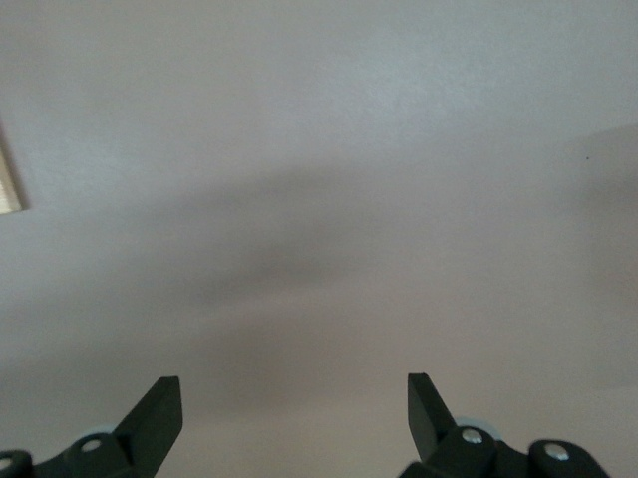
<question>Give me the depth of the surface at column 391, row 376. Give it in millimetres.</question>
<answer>517 millimetres.</answer>
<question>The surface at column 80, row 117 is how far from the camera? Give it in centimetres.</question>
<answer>Depth: 45 centimetres.</answer>
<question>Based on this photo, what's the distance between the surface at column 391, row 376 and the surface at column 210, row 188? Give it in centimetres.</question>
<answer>~34 centimetres</answer>
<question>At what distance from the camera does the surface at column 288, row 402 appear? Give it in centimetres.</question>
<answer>About 54 centimetres.</answer>
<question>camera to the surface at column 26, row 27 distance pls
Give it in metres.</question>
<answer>Somewhere near 0.43 metres.</answer>
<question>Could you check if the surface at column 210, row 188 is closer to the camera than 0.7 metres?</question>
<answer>yes</answer>
